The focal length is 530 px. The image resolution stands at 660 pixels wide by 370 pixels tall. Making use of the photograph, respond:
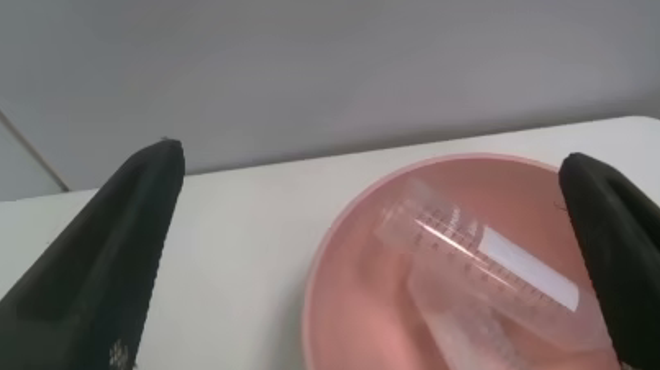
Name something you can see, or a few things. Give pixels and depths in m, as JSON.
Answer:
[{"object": "bowl", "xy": [348, 315], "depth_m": 0.225}]

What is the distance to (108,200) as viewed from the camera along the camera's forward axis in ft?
0.321

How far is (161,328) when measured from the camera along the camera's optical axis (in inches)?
10.97

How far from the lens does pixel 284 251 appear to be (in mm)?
299

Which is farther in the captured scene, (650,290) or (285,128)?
(285,128)

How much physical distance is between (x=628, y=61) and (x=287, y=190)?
0.691 feet

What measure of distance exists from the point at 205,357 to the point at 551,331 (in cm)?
17.0

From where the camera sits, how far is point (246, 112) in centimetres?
29.1

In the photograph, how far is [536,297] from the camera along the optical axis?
25.1 cm

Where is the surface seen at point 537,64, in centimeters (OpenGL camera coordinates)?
(11.5, 6.7, -29.4)

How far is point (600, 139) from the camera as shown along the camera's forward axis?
0.331 m

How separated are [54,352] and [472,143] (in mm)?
297

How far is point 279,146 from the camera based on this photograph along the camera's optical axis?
0.321 meters

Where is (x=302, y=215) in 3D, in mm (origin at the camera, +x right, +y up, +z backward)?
(-16, -18, -311)

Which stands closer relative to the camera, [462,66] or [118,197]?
[118,197]

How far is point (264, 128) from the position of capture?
306 mm

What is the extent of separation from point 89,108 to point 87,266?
0.692ft

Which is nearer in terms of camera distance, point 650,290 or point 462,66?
point 650,290
